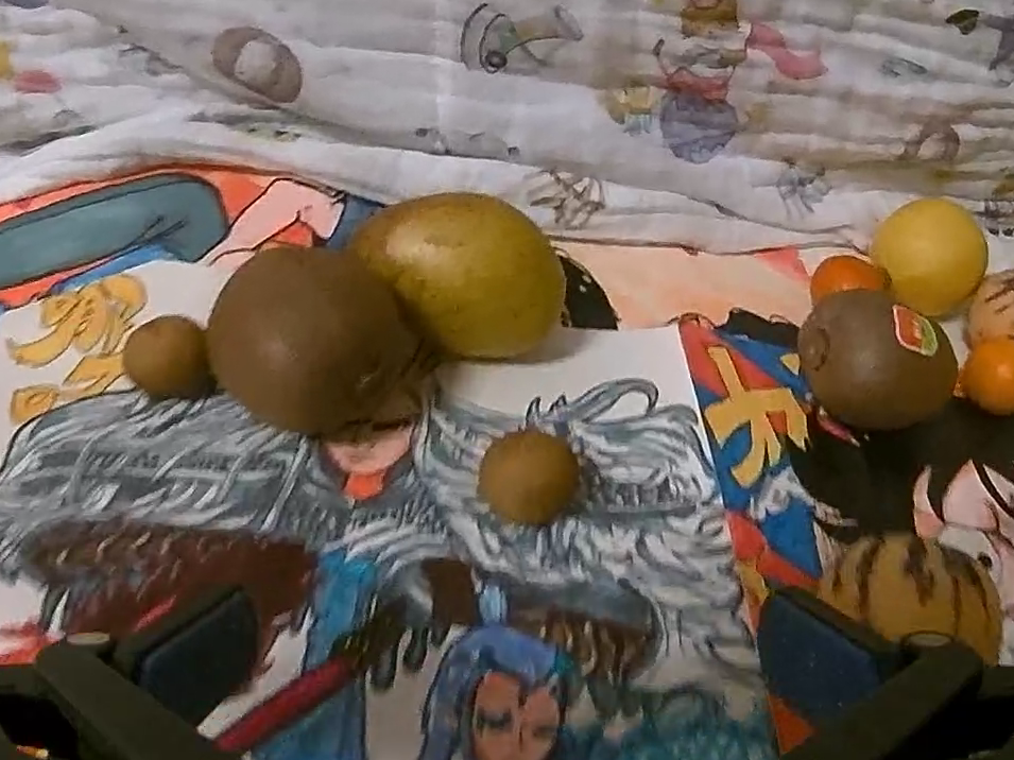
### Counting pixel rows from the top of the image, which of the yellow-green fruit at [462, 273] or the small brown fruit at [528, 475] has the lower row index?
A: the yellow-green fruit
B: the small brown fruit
A

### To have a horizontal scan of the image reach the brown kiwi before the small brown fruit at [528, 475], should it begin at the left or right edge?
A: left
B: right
A

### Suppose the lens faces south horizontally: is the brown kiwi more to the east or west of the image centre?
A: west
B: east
B

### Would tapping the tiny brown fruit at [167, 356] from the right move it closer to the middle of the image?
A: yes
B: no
B

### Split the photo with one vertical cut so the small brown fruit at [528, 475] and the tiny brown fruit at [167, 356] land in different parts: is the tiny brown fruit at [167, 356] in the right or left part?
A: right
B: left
B

